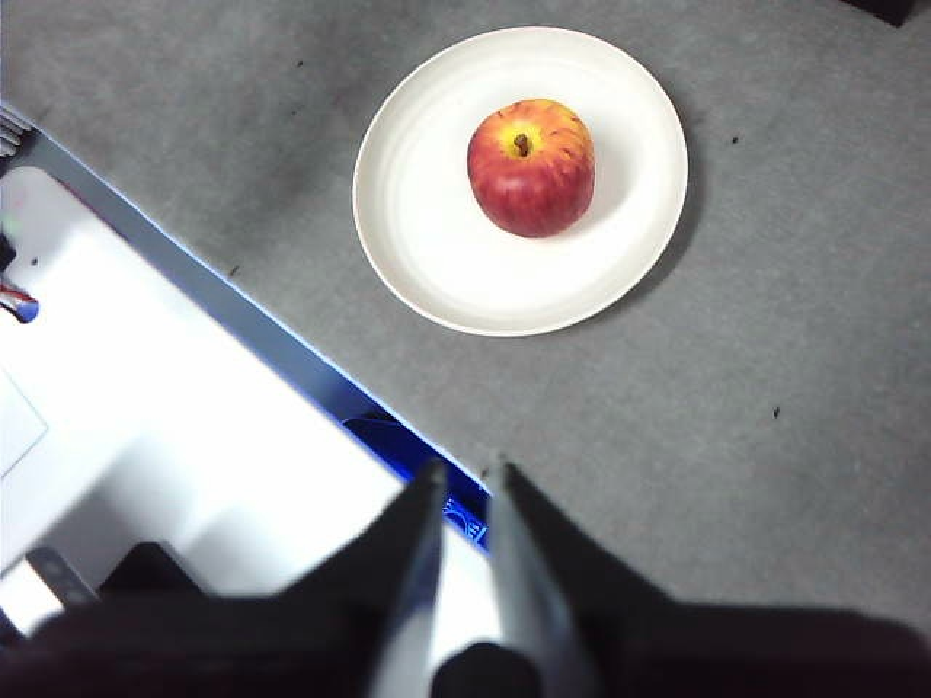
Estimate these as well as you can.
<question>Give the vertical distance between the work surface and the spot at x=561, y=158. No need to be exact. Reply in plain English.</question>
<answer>It's 64 millimeters up.</answer>
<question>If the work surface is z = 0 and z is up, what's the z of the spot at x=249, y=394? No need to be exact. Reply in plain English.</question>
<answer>It's 0 millimeters up.</answer>
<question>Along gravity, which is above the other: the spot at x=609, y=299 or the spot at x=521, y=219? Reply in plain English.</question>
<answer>The spot at x=521, y=219 is higher.</answer>
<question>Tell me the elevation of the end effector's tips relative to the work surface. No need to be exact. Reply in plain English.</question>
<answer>The tips are 246 millimeters up.</answer>
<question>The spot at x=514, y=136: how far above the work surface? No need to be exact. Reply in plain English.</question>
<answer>It's 63 millimeters up.</answer>
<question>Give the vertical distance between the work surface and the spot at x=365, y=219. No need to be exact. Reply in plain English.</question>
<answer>It's 19 millimeters up.</answer>
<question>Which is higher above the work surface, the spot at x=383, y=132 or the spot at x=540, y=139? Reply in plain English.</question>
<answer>It's the spot at x=540, y=139.</answer>
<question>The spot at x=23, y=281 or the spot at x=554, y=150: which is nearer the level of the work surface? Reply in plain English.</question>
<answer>It's the spot at x=23, y=281.</answer>
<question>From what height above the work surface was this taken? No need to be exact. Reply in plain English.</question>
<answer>It's 379 millimeters up.</answer>
